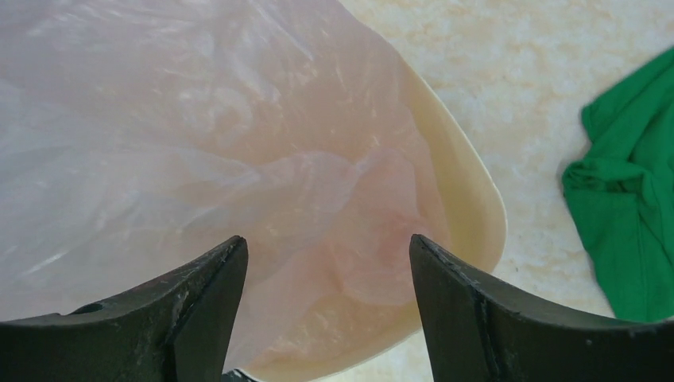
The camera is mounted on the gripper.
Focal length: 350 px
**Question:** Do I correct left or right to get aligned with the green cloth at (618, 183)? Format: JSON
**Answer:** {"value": "right"}

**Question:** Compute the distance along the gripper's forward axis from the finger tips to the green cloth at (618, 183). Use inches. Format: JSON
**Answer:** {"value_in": 7.2}

